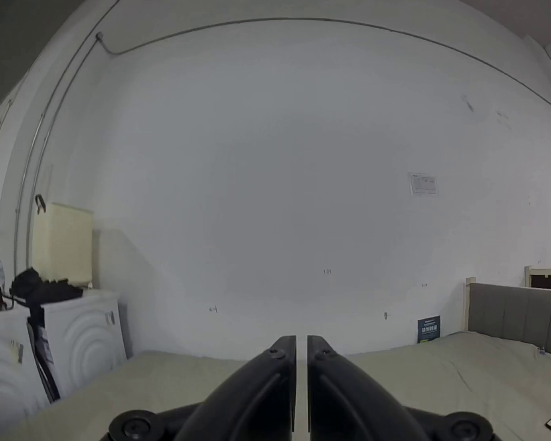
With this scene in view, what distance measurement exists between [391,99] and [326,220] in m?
1.055

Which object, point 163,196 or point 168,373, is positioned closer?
point 168,373

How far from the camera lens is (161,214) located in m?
1.305

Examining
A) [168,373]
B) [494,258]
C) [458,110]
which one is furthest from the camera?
[458,110]

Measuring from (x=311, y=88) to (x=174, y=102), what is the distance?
0.993 metres

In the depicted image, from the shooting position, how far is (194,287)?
1.208m

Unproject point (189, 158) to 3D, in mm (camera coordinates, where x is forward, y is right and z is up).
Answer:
(1358, -551, 395)

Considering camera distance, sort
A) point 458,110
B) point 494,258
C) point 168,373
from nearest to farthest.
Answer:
1. point 168,373
2. point 494,258
3. point 458,110

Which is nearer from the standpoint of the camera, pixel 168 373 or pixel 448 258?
pixel 168 373

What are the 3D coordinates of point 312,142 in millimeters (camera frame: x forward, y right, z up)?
(1322, 216, 481)

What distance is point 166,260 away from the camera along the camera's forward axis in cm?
125.1

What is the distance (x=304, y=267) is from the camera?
3.904 ft

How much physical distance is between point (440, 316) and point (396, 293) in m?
0.378

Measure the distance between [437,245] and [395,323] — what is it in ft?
1.807

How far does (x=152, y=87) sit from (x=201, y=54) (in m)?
0.489

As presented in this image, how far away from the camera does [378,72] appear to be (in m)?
1.409

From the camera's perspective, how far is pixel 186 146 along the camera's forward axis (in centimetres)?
137.7

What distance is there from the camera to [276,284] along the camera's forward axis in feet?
3.879

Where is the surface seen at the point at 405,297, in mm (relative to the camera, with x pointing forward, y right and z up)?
(1113, 752, -441)

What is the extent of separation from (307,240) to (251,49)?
5.196ft

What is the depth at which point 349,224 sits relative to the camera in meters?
1.215

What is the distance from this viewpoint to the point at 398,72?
1.404 meters
